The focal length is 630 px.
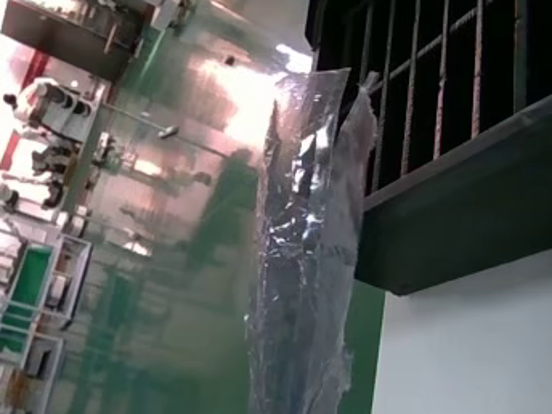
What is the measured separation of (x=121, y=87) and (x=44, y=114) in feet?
12.465

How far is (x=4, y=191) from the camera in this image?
652.7 centimetres

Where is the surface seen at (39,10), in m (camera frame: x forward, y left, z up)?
(7.233, 2.684, 2.220)

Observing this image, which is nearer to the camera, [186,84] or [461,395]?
[461,395]

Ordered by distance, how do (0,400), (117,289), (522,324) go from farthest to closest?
(0,400) → (117,289) → (522,324)

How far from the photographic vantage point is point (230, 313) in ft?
10.735

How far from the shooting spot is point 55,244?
6.467 meters

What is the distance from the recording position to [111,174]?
7.289 meters

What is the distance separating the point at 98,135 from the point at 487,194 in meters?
4.492

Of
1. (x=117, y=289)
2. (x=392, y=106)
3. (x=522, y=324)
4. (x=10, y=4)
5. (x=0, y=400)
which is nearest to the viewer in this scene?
(x=522, y=324)

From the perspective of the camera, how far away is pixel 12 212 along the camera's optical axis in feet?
21.428

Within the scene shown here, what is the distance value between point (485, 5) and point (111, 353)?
4918 millimetres

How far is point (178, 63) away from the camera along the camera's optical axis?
6107 mm

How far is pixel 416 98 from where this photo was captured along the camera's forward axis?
0.561m

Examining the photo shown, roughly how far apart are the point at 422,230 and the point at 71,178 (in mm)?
4351

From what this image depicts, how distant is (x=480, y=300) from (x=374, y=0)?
13.05 inches

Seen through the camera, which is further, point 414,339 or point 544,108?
point 414,339

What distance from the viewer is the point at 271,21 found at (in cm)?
419.0

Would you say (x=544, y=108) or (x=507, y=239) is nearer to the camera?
(x=544, y=108)

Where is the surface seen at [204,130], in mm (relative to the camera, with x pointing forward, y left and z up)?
(4759, 535, 562)

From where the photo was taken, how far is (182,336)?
3766mm

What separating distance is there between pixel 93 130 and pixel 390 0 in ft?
13.831

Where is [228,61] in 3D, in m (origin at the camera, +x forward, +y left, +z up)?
(4.725, 0.350, 1.057)
